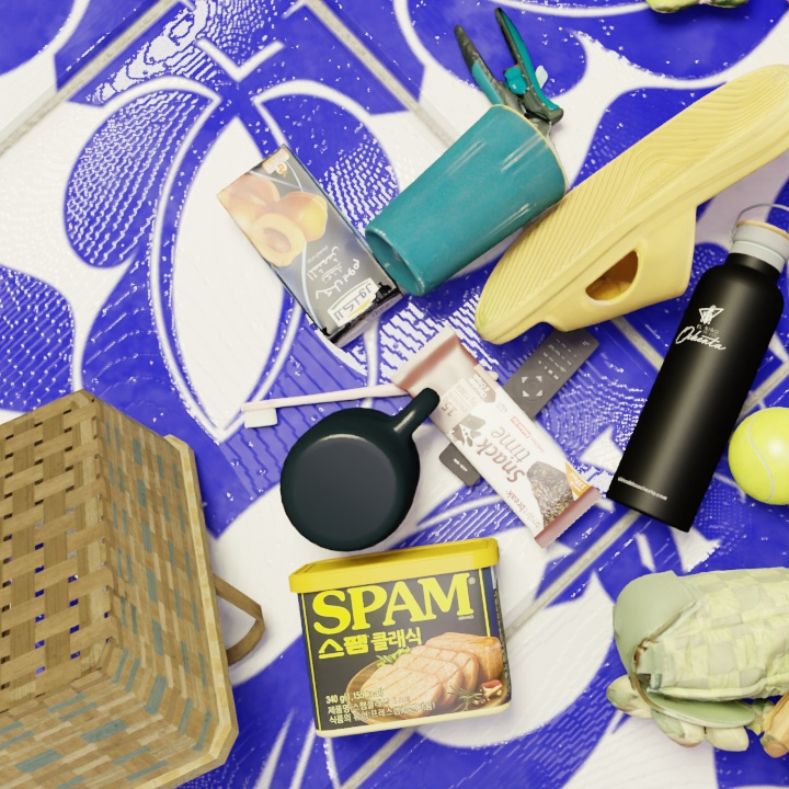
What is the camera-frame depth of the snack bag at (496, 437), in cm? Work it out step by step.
Edge pixels: (418, 352), (572, 525)
True size parallel to the image plane ≈ 15.7 cm
Size in pixels = √((572 − 418)² + (525 − 352)²) = 232 px
Focal length ≈ 1010 px
Distance = focal length × true size / size in pixels = 1010 × 15.7 / 232 = 68.3 cm
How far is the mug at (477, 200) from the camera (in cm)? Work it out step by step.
Edge pixels: (392, 280), (546, 136)
True size parallel to the image plane ≈ 13.9 cm
Size in pixels = √((546 − 392)² + (280 − 136)²) = 211 px
Distance = focal length × true size / size in pixels = 1010 × 13.9 / 211 = 66.5 cm
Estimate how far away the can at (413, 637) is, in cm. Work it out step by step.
Edge pixels: (305, 652), (502, 624)
True size parallel to the image plane ≈ 13.1 cm
Size in pixels = √((502 − 305)² + (652 − 624)²) = 199 px
Distance = focal length × true size / size in pixels = 1010 × 13.1 / 199 = 66.5 cm
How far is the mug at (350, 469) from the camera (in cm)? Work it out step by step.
Edge pixels: (357, 407), (357, 550)
True size parallel to the image plane ≈ 9.3 cm
Size in pixels = 550 − 407 = 143 px
Distance = focal length × true size / size in pixels = 1010 × 9.3 / 143 = 65.7 cm
